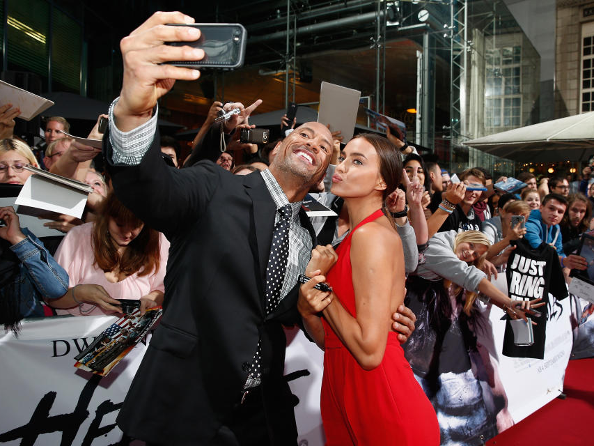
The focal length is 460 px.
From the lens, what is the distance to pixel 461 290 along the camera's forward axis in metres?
3.68

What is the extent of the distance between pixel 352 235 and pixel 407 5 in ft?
43.5

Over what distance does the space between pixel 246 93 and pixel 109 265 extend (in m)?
16.1

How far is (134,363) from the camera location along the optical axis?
248 cm

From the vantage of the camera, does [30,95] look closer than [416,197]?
Yes

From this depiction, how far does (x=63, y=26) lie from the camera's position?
1143cm

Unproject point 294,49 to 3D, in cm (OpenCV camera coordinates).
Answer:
(-9, -556, 1493)

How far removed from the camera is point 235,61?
1.12 m

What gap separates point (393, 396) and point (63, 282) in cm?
180

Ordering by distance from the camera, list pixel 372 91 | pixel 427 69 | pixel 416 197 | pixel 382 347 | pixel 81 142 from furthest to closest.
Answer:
pixel 372 91
pixel 427 69
pixel 416 197
pixel 81 142
pixel 382 347

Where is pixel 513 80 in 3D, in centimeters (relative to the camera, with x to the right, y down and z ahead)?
(734, -482, 1575)

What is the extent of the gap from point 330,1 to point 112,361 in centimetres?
1453

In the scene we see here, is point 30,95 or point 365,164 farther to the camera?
point 30,95

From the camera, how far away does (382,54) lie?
13.8 m

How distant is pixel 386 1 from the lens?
1317 centimetres

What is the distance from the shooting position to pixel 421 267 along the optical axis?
3.61m

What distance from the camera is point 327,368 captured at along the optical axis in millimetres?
2119

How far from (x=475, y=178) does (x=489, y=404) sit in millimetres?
2619

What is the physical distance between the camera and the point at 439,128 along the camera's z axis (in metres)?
13.4

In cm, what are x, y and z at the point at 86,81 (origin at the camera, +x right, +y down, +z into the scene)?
(-576, -385, 1269)

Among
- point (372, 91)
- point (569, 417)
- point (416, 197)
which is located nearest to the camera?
point (416, 197)

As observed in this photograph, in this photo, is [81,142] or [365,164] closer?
[365,164]

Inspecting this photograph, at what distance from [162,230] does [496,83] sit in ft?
52.1
